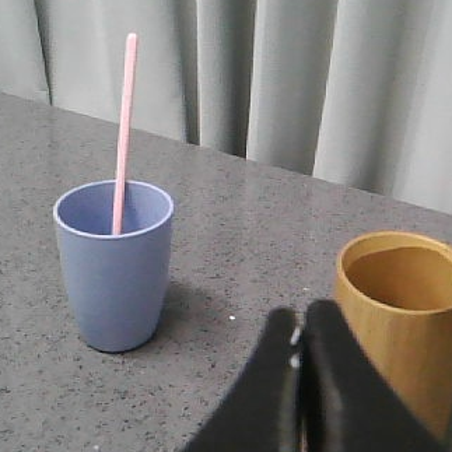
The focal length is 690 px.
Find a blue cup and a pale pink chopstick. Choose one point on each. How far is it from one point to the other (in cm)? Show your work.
Blue cup: at (115, 274), depth ≈ 44.6 cm
Pale pink chopstick: at (130, 38), depth ≈ 49.0 cm
Offset in the image plane ≈ 16.1 cm
Depth offset = 49.0 - 44.6 = 4.4 cm
Straight-line distance = sqrt(offset in the image plane^2 + depth offset^2) = sqrt(16.1^2 + 4.4^2) = 16.7 cm
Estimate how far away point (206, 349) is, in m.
0.500
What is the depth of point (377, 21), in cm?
69.1
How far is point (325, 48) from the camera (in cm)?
74.5
